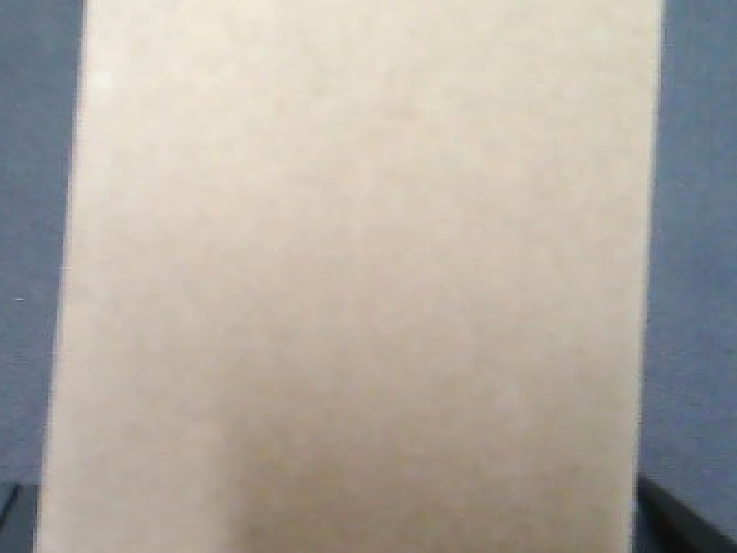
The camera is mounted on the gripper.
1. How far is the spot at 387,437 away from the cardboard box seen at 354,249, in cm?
1.7 centimeters.
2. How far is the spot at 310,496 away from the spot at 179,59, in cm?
4.0 centimeters.
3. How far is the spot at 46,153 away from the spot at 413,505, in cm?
37.0 centimeters.
